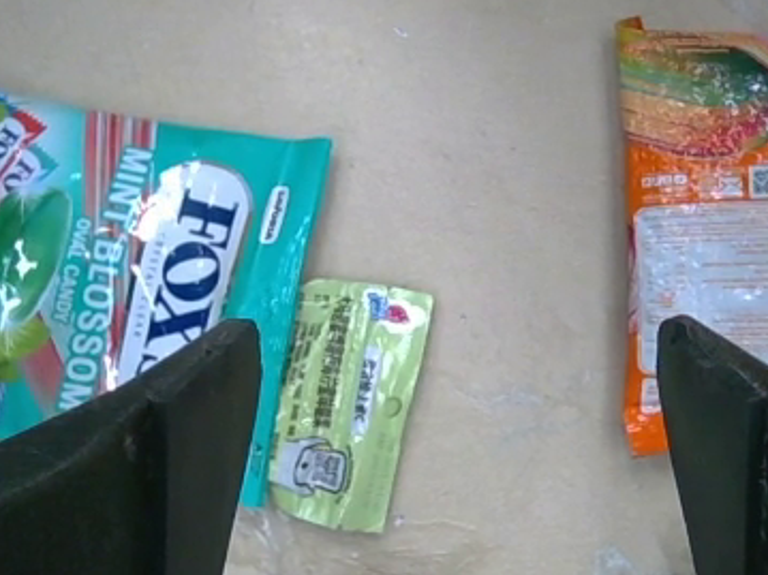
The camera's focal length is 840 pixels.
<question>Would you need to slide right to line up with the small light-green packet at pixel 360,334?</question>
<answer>no</answer>
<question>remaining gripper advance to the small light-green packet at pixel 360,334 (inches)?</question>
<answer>3.5</answer>
